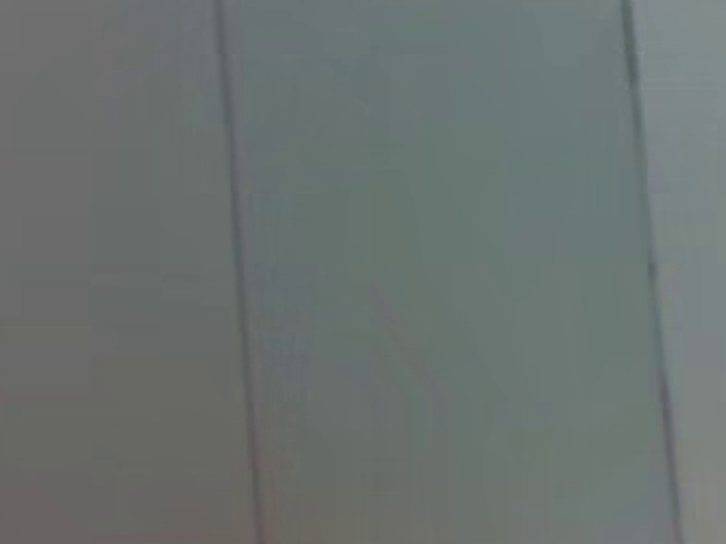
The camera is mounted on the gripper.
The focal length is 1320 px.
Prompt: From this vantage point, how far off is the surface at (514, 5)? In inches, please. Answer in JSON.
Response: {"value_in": 30.3}

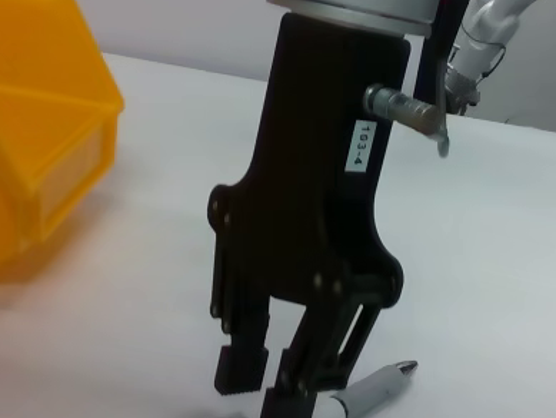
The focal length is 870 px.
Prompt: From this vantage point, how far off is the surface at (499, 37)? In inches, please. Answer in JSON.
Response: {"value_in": 73.7}

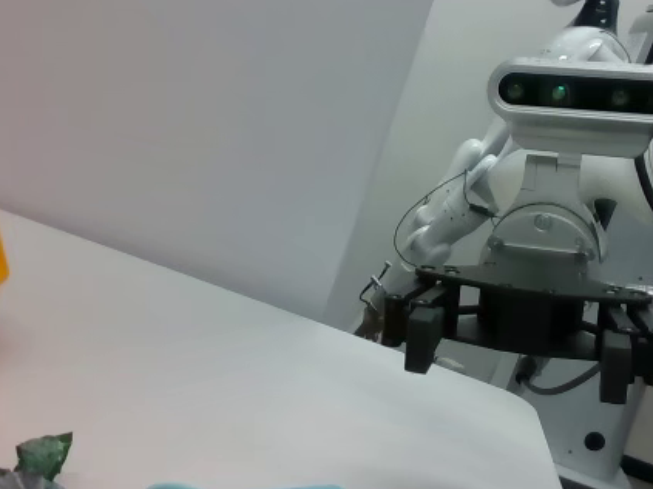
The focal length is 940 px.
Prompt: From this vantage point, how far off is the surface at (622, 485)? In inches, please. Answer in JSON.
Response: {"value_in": 80.8}

